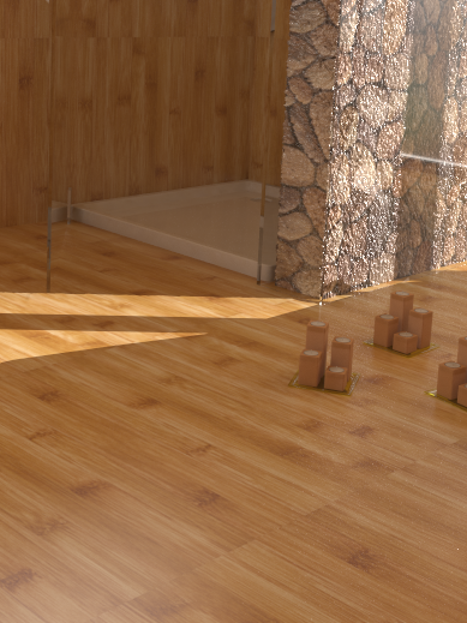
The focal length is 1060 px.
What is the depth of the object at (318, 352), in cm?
241.4
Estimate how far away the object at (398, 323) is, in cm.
268.0
